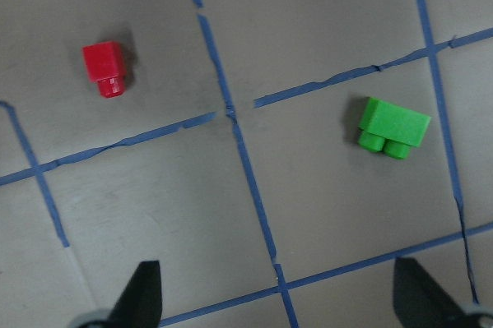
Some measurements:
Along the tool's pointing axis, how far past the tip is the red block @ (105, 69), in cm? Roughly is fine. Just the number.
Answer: 25
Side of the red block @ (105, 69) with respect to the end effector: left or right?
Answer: left
